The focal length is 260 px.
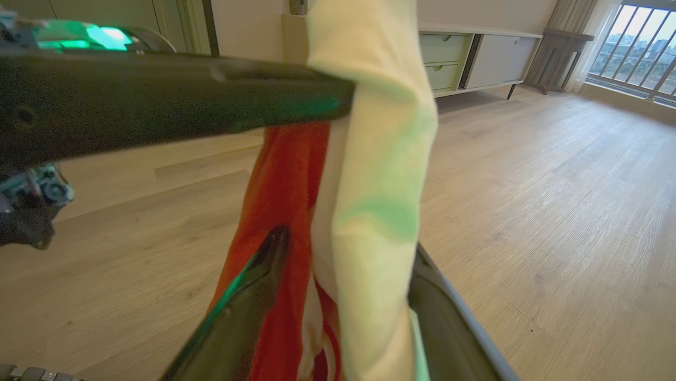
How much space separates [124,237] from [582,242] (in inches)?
58.35

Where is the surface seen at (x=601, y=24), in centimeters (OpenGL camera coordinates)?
(256.8, 161.0, -238.2)

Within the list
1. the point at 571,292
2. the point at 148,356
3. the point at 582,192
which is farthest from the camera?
the point at 582,192

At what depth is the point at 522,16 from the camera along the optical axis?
235.5 centimetres

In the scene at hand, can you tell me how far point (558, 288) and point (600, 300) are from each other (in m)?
0.113

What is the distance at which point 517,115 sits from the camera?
6.422 ft

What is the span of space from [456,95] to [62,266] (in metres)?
2.573

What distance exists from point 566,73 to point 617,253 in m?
2.717

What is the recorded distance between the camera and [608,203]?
1.083 metres

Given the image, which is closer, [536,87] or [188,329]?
[188,329]

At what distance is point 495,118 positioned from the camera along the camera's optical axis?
1.833 meters

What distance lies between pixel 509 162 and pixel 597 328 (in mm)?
882

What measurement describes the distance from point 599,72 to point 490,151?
2.670 metres

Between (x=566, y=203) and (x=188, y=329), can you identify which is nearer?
(x=188, y=329)

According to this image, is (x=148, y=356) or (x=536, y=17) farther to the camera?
(x=536, y=17)

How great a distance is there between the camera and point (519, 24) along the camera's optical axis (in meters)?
2.392

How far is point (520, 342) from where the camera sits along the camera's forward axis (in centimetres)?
58.2

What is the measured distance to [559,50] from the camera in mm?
2582

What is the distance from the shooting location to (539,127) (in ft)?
5.850

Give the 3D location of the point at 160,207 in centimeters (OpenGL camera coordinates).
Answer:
(-59.8, -5.9, -87.7)

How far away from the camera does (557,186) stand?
3.817ft

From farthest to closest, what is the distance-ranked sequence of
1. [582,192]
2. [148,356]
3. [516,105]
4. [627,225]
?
[516,105] → [582,192] → [627,225] → [148,356]

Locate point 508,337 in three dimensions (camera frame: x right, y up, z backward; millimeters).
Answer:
(394, -338, -590)
